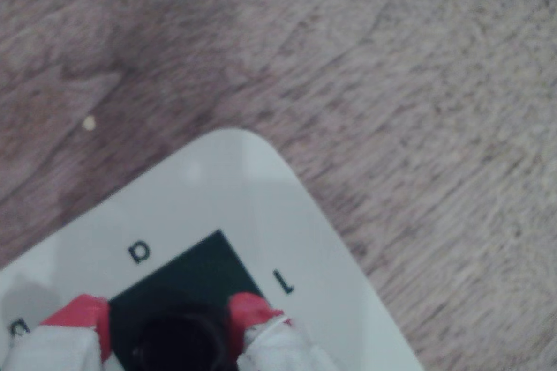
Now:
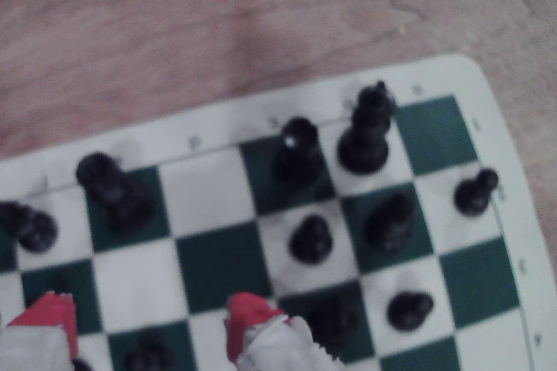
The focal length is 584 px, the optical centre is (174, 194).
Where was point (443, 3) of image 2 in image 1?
[169, 20]
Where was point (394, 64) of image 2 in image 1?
[86, 209]
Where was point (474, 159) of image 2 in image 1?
hidden
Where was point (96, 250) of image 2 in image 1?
out of view
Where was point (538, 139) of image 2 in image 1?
[432, 245]
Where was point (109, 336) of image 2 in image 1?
out of view
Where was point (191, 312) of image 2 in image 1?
out of view
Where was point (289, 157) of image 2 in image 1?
out of view
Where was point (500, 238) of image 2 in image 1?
out of view
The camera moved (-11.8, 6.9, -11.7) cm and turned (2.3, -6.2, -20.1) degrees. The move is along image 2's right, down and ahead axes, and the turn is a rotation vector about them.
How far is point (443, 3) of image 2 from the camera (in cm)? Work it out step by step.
In image 1: (169, 20)
Lens distortion: too large to triangulate
Depth ≈ 27.2 cm
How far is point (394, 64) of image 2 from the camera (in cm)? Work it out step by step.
In image 1: (86, 209)
Lens distortion: too large to triangulate
Depth ≈ 26.5 cm
